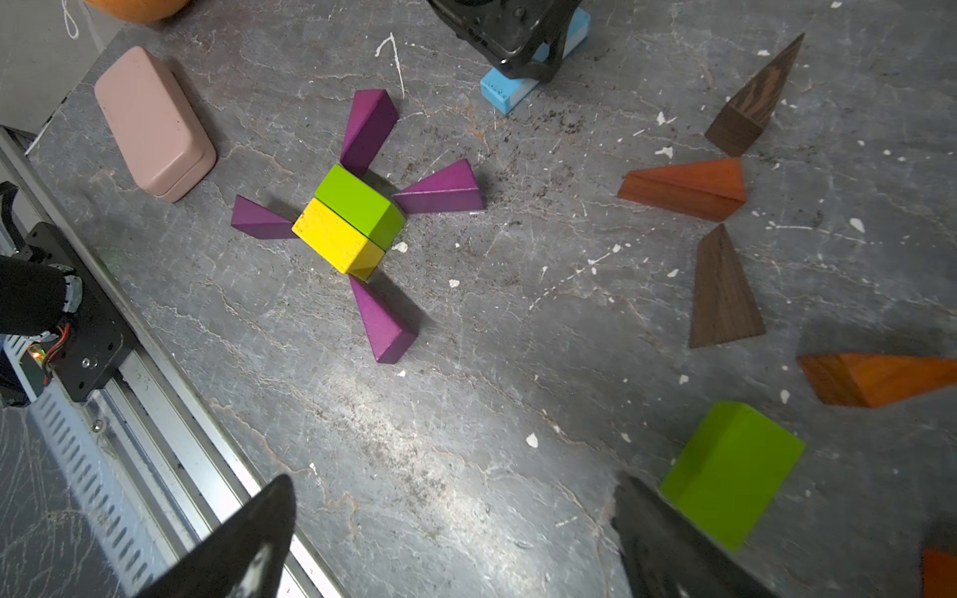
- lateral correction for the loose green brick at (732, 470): Right.
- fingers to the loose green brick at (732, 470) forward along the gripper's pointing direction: 5.0 centimetres.
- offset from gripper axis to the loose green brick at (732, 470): Right: 13.2 centimetres / down: 5.5 centimetres.
